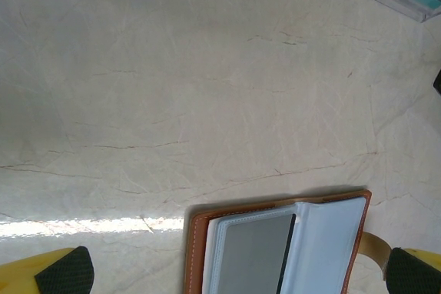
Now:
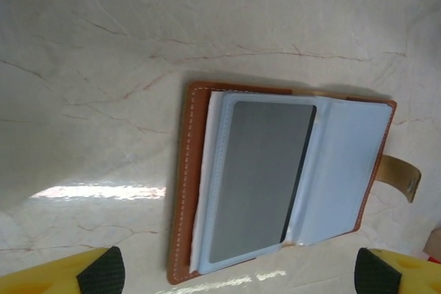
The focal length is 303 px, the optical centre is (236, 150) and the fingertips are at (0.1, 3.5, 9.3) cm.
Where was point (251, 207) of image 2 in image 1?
out of view
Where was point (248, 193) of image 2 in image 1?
[241, 287]
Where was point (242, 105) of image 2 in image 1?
[233, 227]
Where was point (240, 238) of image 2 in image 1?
out of view
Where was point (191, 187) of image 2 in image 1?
[195, 288]
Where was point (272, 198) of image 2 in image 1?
[262, 286]
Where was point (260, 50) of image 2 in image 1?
[247, 179]
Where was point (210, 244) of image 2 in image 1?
out of view
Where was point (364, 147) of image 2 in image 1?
[342, 232]
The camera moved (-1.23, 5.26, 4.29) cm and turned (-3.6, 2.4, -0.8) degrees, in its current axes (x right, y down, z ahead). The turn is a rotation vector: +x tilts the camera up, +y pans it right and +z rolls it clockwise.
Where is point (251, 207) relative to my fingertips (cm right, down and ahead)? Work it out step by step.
Same point in image 1: out of view, so can't triangulate
Depth by eye ≈ 15.8 cm
Right of the camera = (x - centre x) · depth / focal length = (251 - 236) · 15.8 / 303 = 0.8 cm
Down from the camera = (y - centre y) · depth / focal length = (207 - 150) · 15.8 / 303 = 3.0 cm
Offset = (right, down, depth) - fingertips = (0.8, 3.0, 15.8) - (0.1, 3.5, 9.3) = (0.7, -0.5, 6.5) cm
Between the fingers? no
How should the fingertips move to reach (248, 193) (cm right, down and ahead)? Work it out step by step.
Same point in image 1: (241, 287)
Lens distortion: small
Without the rotation = (241, 287) rotated by (3.6, -2.4, 0.8) degrees = (227, 265)
Shift in y = 265 - 193 = 72 px
Pixels from centre = 265 - 150 = 115 px
Depth = (focal length · move down - pixels from centre · move ahead) / shift = (303 · 5.26 - 115 · 4.29) / 72 = (1593.78 - 493.35) / 72 = 1100.43 / 72 = 15.3 cm
Right of the camera = (x - centre x) · depth / focal length = (248 - 236) · 15.3 / 303 = 0.6 cm
Down from the camera = (y - centre y) · depth / focal length = (193 - 150) · 15.3 / 303 = 2.2 cm
Offset = (right, down, depth) - fingertips = (0.6, 2.2, 15.3) - (0.1, 3.5, 9.3) = (0.5, -1.3, 6.0) cm
Between the fingers? no
